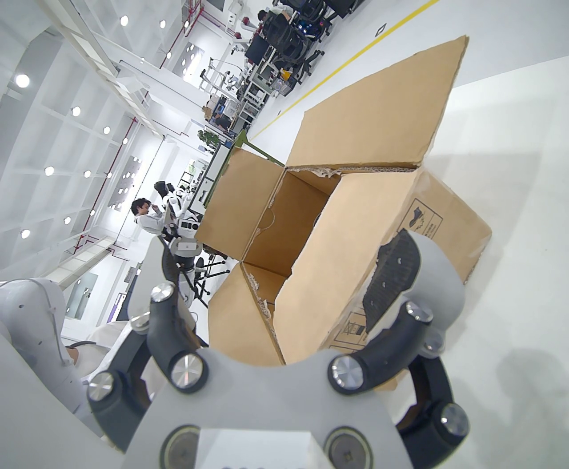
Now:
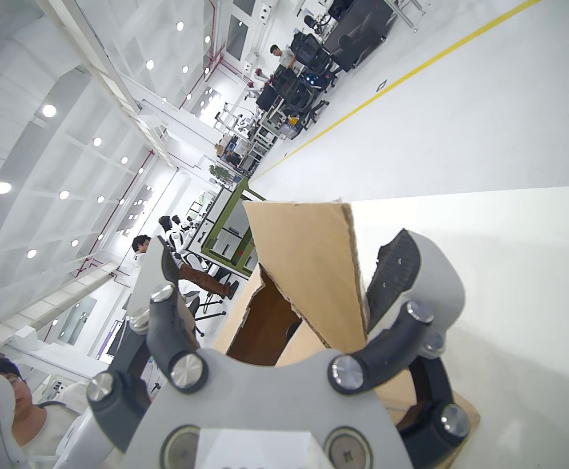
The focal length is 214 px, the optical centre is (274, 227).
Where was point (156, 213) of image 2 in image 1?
[147, 185]
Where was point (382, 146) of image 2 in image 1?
hidden
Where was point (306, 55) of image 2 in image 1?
[298, 1]
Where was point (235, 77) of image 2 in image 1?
[218, 30]
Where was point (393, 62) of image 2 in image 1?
[389, 6]
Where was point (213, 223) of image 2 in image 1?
[213, 181]
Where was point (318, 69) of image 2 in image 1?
[311, 15]
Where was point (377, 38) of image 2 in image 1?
out of view
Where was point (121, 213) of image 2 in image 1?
[110, 187]
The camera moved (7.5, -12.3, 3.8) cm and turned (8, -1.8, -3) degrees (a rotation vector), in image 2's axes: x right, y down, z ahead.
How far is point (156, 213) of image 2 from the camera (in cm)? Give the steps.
Match in image 1: (147, 185)
Lens distortion: small
Without the rotation = (147, 185) rotated by (-8, 1.8, 3) degrees = (160, 210)
Disparity in x = 160 - 156 = 4 px, too small to triangulate
Estimated depth ≈ 644.7 cm
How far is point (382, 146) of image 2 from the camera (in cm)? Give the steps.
Match in image 1: hidden, so can't triangulate
Estimated depth ≈ 163.9 cm
